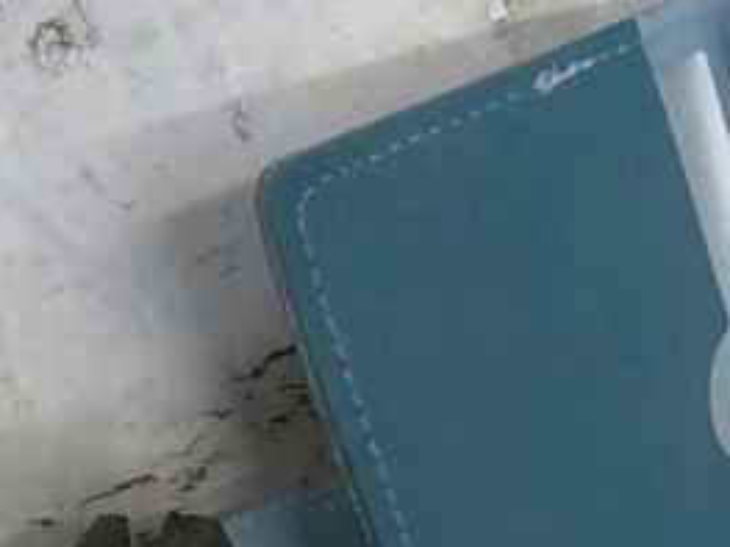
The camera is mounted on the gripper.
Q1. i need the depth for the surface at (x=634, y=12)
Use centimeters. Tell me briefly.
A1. Its depth is about 16.9 centimeters.

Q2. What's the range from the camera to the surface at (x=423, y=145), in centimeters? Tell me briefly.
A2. Somewhere near 13.6 centimeters.

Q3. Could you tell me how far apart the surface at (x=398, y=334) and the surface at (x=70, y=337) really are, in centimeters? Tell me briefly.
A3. Looks like 4.3 centimeters.

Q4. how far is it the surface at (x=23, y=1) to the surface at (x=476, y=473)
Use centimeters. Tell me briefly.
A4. About 7.8 centimeters.

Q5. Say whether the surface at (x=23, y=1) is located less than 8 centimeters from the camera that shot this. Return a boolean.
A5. false

